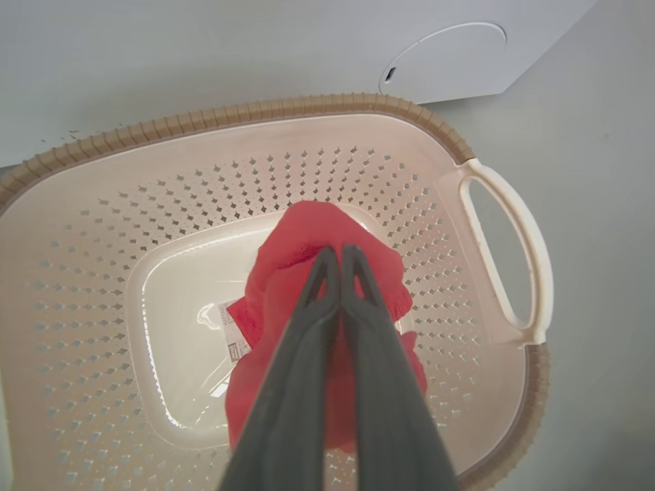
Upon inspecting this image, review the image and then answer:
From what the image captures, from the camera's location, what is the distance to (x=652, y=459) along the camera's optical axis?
346 millimetres

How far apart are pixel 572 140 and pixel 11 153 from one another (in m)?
0.601

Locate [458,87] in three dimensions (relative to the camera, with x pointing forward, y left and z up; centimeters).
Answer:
(33.0, -13.3, 16.0)

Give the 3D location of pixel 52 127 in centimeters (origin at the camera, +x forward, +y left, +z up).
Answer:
(27.6, 22.1, 9.5)

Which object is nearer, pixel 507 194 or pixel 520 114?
pixel 507 194

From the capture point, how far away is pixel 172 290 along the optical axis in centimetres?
32.9

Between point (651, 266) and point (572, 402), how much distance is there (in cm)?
19.9

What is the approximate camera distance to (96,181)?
0.217 metres

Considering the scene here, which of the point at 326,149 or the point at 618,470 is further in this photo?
the point at 618,470

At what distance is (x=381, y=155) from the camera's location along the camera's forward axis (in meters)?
0.264

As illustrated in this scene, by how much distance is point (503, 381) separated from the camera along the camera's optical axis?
0.704ft

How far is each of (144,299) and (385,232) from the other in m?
0.234

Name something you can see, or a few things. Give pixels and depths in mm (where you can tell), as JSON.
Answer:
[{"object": "red garment", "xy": [282, 286]}, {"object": "basket", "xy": [187, 125], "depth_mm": 206}]

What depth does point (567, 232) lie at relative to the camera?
15.01 inches

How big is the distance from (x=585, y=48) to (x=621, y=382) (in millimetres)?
444

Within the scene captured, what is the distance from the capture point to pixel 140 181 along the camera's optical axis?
23.5 cm

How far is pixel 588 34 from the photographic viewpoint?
0.444 m
